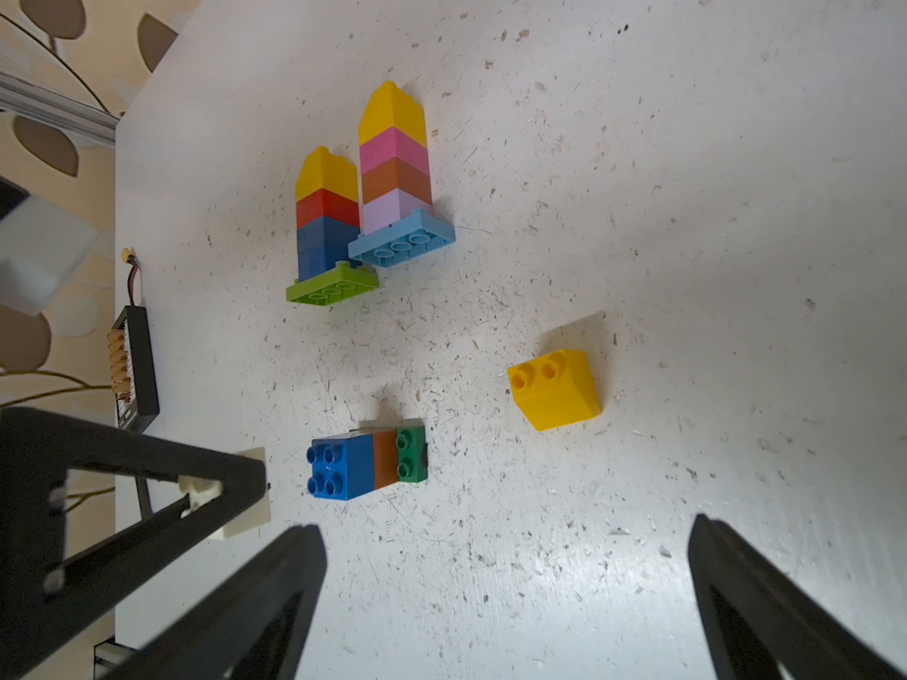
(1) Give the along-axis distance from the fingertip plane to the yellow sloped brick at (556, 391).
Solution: To be level with the yellow sloped brick at (556, 391), the gripper must still advance 0.083m.
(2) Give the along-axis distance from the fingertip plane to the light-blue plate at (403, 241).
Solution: To be level with the light-blue plate at (403, 241), the gripper must still advance 0.174m.
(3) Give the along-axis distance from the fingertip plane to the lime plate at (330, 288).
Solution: To be level with the lime plate at (330, 288), the gripper must still advance 0.190m.
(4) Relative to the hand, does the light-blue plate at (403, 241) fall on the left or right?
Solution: To line up with the light-blue plate at (403, 241), the gripper must shift left.
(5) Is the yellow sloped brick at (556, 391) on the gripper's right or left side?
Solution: To center on the yellow sloped brick at (556, 391), the arm must translate right.
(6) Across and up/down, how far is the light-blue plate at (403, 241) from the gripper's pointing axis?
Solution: The sideways and vertical offset from the gripper's axis to the light-blue plate at (403, 241) is 0.061m to the left and 0.029m up.
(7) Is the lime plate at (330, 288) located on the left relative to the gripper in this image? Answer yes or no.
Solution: yes
